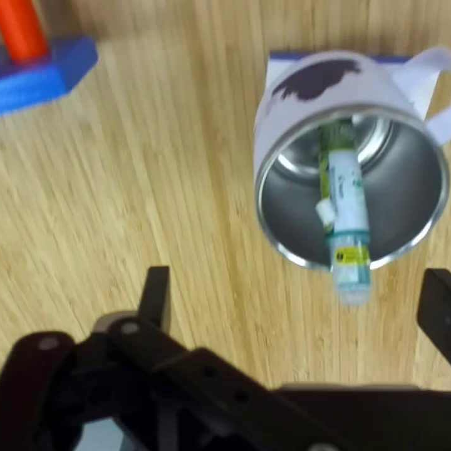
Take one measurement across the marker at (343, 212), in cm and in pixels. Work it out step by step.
Actual span ~ 2.4 cm
Endpoints: (319, 216), (366, 209)
Apparent span = sqrt((366 - 319)**2 + (216 - 209)**2) = 48 px
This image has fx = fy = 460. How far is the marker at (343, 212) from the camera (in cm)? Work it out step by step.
Distance from the camera = focal length * actual span / apparent span = 460 * 2.4 / 48 = 23.0 cm
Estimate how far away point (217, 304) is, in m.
0.422
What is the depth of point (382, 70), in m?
0.247
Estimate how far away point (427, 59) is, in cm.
24.9
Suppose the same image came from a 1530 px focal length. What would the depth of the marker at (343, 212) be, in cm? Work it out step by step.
Distance from the camera = focal length * actual span / apparent span = 1530 * 2.4 / 48 = 76.5 cm
